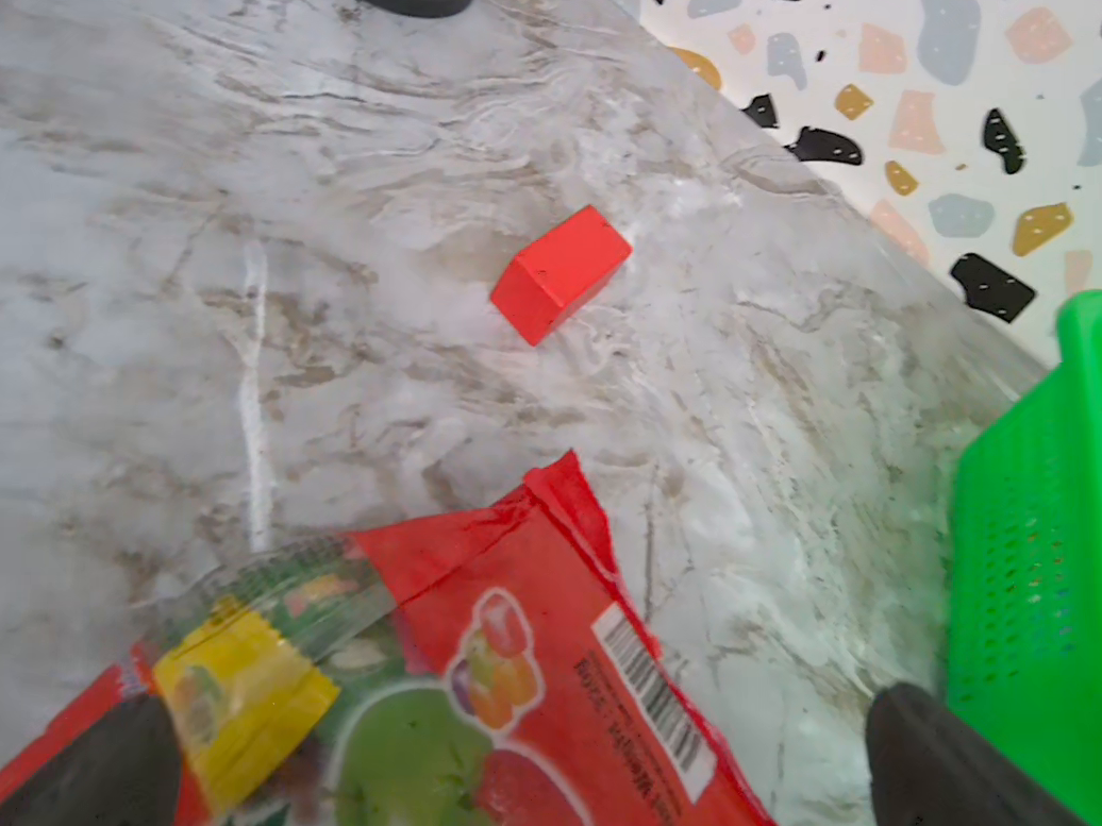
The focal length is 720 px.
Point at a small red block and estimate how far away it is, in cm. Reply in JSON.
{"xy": [556, 274], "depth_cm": 28.3}
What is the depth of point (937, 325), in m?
0.45
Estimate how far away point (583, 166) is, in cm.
37.6
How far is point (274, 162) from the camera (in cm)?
28.6
